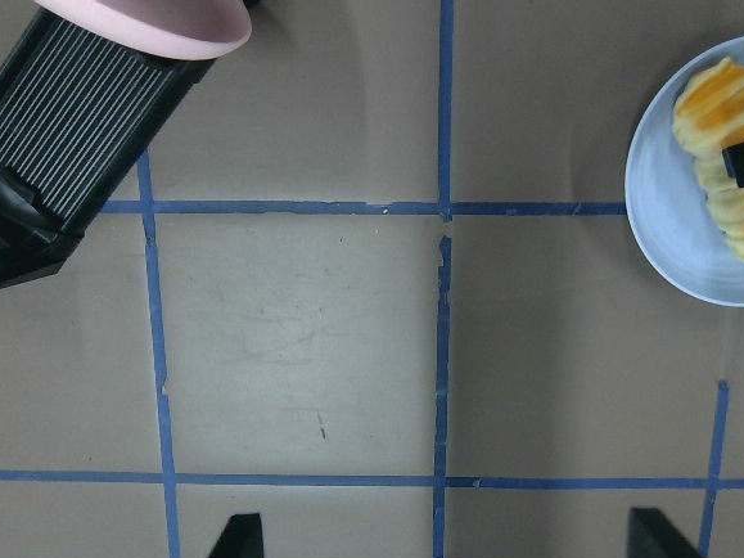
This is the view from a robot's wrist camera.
From where this photo was taken, how far away is the bread at (720, 113)? A rough figure will do. Answer: The camera is 16 inches from the bread at (720, 113).
Operator question: how far should I jog the arm left/right and up/down to center on the bread at (720, 113)? A rough figure will do. Answer: I'd say 8 inches right and 7 inches up.
Robot self-check: advance 7.5 inches in gripper direction; still short of the plate at (680, 232)? Yes or no? Answer: yes
Robot, how far up or down in your own frame do you need to shift to line up with the plate at (680, 232)? A rough figure will do. Answer: Roughly 3 inches up.
Side of the plate at (680, 232) with respect to the end effector: left or right? Answer: Right!
